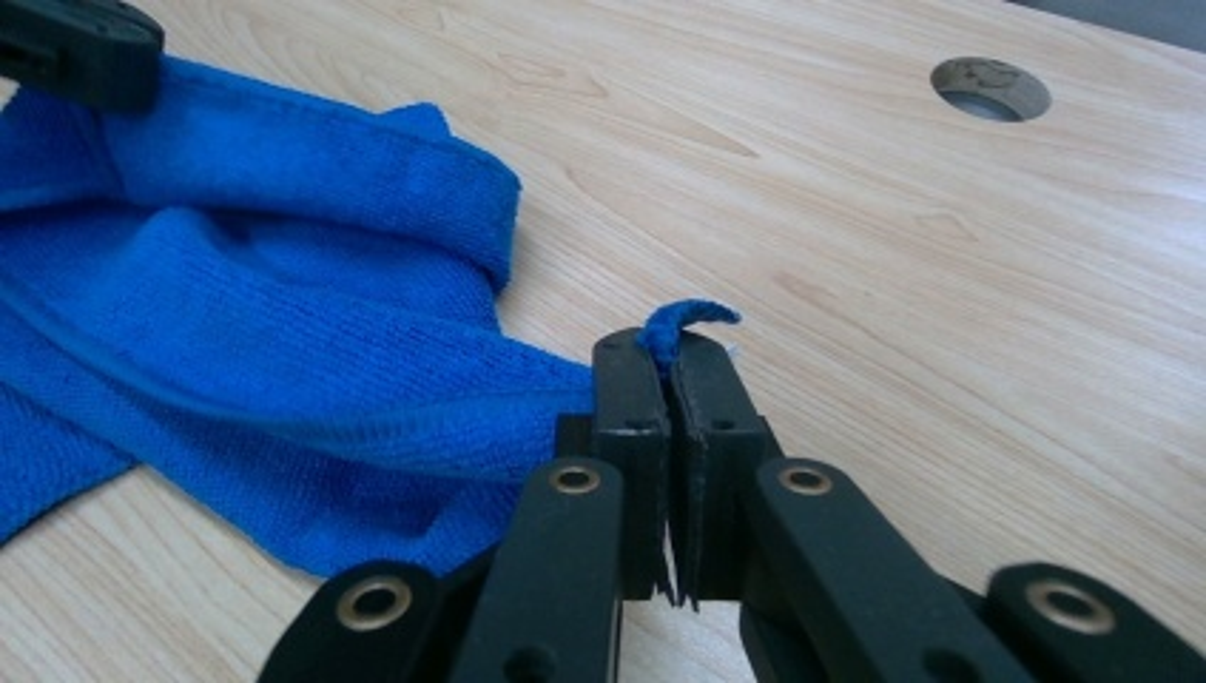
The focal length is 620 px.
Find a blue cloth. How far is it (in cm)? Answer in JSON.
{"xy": [257, 231], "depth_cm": 19.5}
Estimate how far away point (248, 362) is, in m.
0.160
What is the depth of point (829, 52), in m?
0.287
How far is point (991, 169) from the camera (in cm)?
23.9
